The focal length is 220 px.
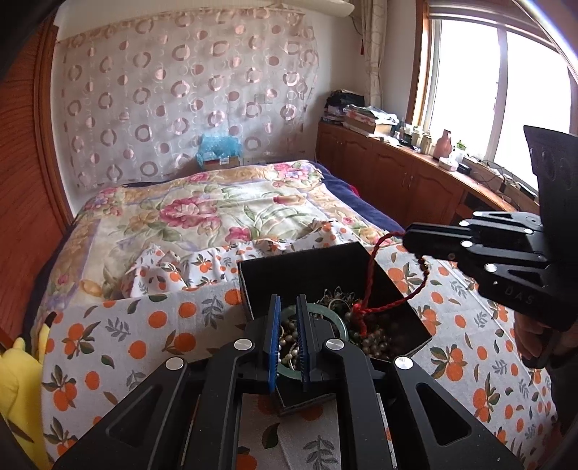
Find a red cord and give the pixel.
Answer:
(370,272)

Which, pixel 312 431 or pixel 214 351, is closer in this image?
pixel 312 431

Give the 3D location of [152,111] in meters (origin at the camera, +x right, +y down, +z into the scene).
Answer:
(-1.066, -1.057, 1.264)

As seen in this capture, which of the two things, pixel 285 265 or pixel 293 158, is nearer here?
pixel 285 265

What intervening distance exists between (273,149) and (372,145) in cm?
90.0

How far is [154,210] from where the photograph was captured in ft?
2.91

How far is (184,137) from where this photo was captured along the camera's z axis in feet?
5.07

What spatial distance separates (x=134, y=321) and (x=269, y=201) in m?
0.86

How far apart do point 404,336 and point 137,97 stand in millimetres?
2007

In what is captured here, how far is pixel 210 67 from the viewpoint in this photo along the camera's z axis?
125.6cm

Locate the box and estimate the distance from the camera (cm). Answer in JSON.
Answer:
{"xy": [325, 269], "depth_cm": 22.3}

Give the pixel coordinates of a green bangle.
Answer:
[341, 327]

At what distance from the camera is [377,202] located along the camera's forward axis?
1583 millimetres

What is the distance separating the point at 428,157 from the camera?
1.24 meters

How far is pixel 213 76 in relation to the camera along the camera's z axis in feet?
4.33

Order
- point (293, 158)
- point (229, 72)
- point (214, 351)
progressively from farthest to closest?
1. point (293, 158)
2. point (229, 72)
3. point (214, 351)

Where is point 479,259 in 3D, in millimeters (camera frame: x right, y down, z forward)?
(114, 8, 96)

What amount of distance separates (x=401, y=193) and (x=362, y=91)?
46.53 inches

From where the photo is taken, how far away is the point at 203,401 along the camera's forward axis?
49mm

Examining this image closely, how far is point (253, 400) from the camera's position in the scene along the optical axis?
0.485 feet
